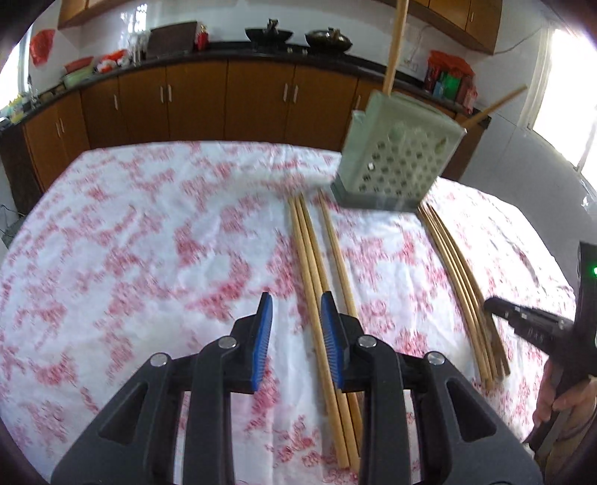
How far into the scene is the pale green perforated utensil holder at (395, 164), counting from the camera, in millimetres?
approx. 232 millimetres

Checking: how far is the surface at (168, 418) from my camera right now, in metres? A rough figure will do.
approx. 0.05 metres

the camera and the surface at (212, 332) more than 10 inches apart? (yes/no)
no

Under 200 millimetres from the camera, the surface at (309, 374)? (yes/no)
yes

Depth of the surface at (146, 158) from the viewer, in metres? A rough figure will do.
approx. 0.29 metres

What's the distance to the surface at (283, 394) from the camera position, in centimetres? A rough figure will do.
approx. 13 centimetres

